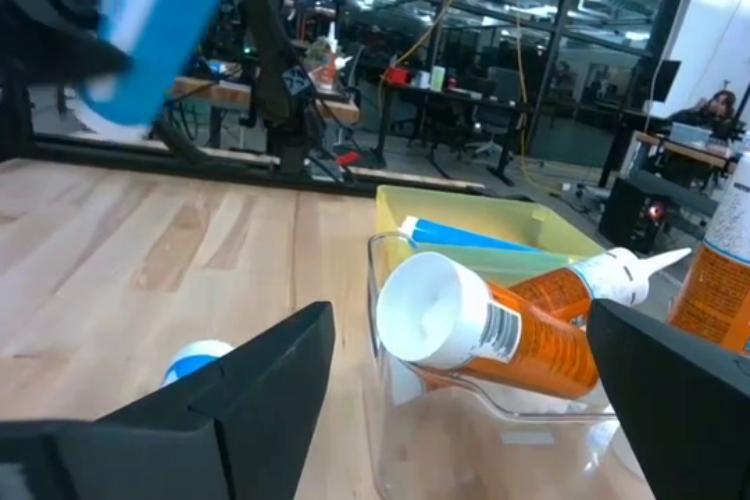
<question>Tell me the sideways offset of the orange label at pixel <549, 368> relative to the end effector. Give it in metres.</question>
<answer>About 0.050 metres to the right.</answer>
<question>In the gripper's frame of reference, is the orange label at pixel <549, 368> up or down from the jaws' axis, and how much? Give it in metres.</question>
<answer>Move the gripper 0.081 metres down.</answer>
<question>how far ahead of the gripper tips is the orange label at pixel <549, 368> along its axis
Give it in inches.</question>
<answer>3.7 inches.</answer>
